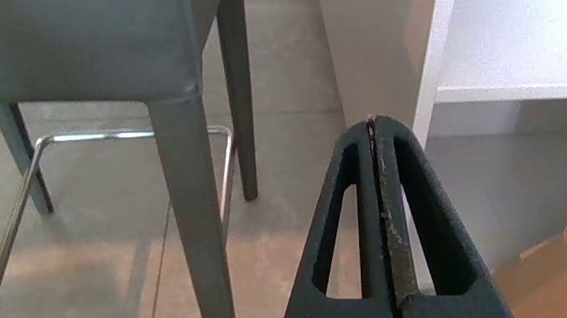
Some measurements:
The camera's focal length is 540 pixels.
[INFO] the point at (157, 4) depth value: 37.1 cm
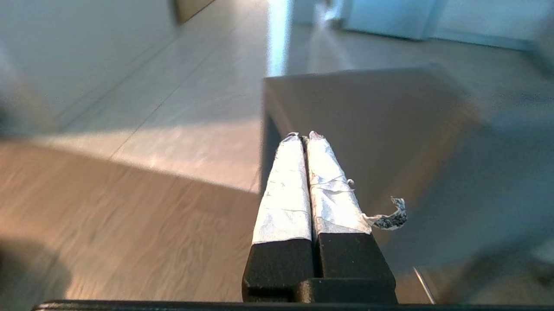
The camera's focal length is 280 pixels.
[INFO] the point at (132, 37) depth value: 158.8 cm
